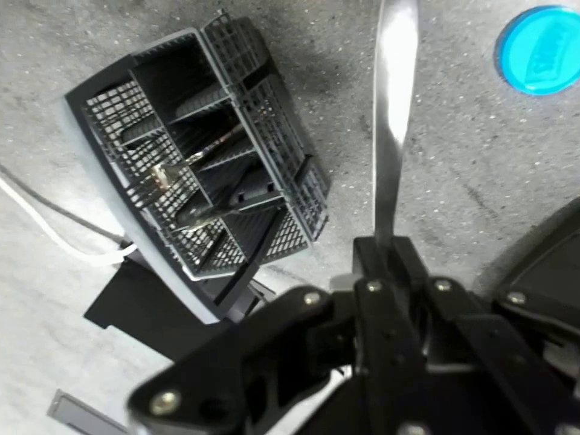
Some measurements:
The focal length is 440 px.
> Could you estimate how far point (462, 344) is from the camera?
99 millimetres.
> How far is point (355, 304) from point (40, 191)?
649 millimetres.
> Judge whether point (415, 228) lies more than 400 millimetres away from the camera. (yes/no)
Yes.
